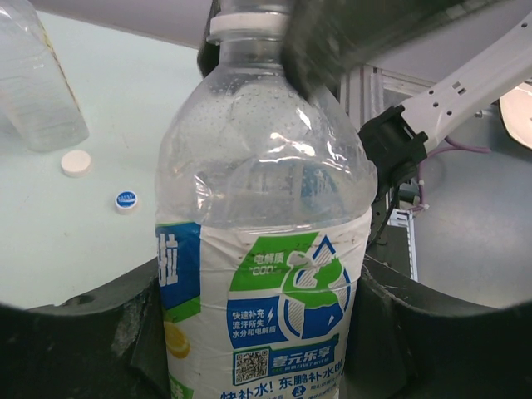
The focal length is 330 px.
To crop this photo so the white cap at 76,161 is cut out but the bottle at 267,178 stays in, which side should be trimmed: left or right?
left
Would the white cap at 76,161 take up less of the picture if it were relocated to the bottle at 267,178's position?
no
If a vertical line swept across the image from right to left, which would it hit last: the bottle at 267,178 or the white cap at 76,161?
the white cap
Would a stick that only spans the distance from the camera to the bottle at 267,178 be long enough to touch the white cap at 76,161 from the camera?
no
